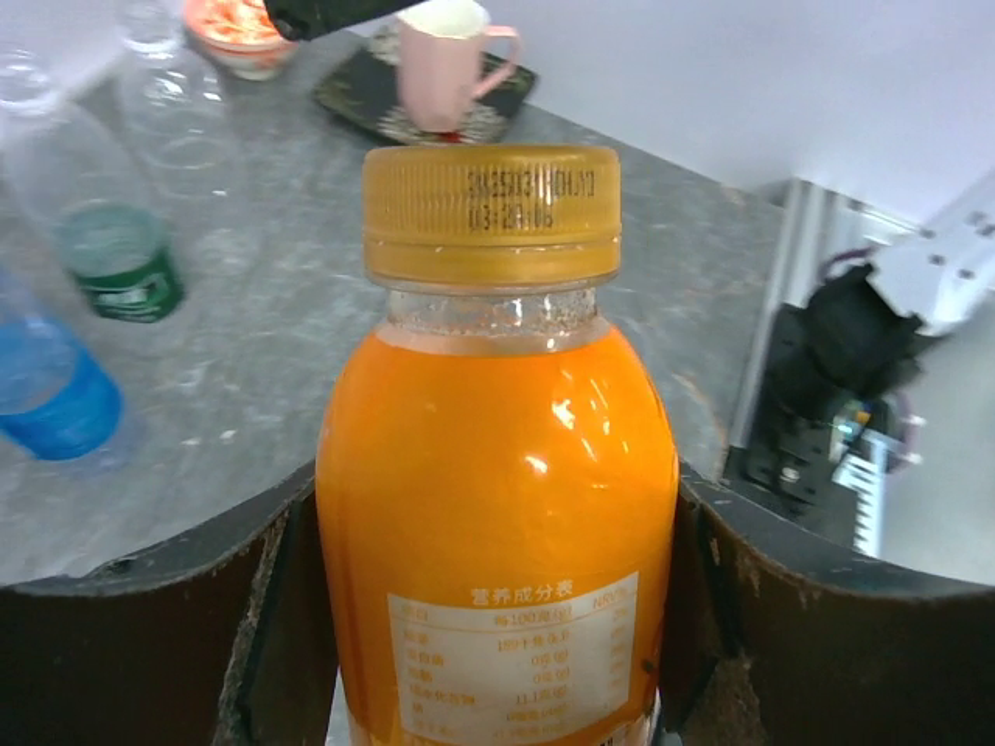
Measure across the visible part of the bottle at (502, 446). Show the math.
Physical size ~ 5.7 cm
Endpoints: (319, 446), (673, 446)
Size in the image = 673 - 319 = 354 px
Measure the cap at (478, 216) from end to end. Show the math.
Physical size ~ 3.8 cm
Endpoints: (365, 219), (620, 214)
Size in the image = sqrt((620 - 365)**2 + (219 - 214)**2) = 255 px
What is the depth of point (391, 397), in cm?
8.7
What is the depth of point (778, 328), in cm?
56.6
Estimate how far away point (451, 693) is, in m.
0.089
